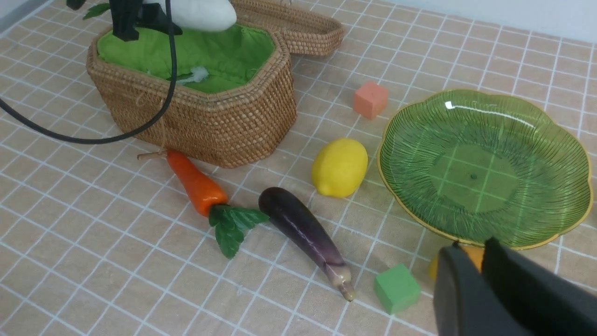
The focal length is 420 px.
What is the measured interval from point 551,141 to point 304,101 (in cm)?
34.8

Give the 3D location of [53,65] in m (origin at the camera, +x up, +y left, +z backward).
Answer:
(0.200, 0.460, -0.770)

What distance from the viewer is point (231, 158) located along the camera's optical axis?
1.872ft

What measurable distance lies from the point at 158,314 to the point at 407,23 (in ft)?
2.090

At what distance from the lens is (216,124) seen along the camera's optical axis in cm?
51.1

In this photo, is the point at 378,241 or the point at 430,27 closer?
the point at 378,241

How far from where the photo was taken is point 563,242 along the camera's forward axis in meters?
0.492

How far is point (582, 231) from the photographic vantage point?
1.631ft

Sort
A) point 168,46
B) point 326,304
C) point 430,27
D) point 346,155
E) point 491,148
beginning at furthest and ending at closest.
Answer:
point 430,27 > point 168,46 > point 491,148 > point 346,155 > point 326,304

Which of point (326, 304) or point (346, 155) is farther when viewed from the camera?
point (346, 155)

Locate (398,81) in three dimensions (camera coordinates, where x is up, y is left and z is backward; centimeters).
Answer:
(15.2, -14.6, -68.5)

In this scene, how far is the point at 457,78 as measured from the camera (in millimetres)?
680

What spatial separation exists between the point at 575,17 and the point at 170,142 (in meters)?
0.675

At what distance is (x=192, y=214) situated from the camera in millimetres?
550

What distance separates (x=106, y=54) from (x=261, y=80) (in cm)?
22.8

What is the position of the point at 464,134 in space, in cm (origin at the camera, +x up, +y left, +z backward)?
(5.8, -22.0, -59.4)

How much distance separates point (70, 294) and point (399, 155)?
17.29 inches

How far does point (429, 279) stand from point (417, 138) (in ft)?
0.670

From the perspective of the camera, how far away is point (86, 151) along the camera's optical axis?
0.633 meters

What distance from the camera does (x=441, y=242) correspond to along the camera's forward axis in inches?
19.73

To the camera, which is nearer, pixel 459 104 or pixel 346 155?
pixel 346 155

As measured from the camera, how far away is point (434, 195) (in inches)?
21.36

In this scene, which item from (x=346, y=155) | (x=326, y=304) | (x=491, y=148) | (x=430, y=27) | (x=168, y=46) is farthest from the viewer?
(x=430, y=27)
